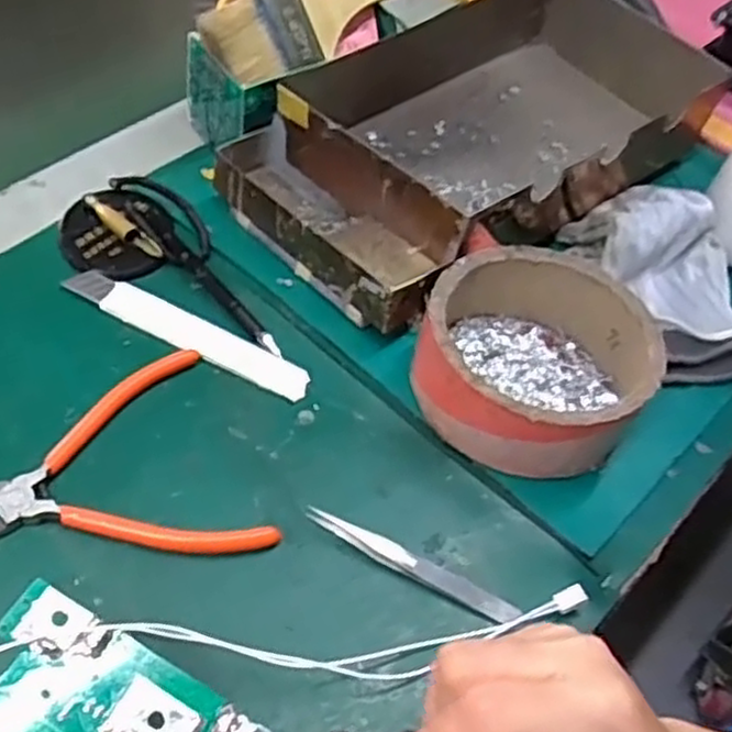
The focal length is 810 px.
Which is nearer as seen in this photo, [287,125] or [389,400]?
[389,400]

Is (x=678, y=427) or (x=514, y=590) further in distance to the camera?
(x=678, y=427)

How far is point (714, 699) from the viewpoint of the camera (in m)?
1.096

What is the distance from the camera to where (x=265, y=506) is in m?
0.404

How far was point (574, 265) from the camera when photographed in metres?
0.465

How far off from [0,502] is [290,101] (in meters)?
0.294

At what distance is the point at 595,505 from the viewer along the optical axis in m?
0.429

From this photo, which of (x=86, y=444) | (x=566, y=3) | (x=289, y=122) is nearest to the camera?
(x=86, y=444)

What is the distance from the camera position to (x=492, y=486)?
1.401ft

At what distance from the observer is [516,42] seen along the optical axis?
2.181 ft

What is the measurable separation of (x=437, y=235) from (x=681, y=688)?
41.07 inches

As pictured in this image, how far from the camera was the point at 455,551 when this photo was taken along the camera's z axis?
15.80 inches

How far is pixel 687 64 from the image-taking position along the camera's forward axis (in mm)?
612

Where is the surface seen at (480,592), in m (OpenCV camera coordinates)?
(0.055, 0.109, 0.383)

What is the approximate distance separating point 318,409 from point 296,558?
0.091 metres

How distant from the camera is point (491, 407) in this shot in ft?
1.320

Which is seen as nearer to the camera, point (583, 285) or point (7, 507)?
point (7, 507)

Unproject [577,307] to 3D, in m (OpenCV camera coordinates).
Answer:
(0.120, -0.032, 0.480)

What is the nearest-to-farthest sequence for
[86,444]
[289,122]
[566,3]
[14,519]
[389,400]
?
1. [14,519]
2. [86,444]
3. [389,400]
4. [289,122]
5. [566,3]

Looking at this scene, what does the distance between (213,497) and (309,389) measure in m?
0.086

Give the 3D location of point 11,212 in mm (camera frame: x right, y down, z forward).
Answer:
(-222, -95, 499)

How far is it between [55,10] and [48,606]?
55.4 cm

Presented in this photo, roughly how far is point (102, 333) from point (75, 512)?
12.3 centimetres
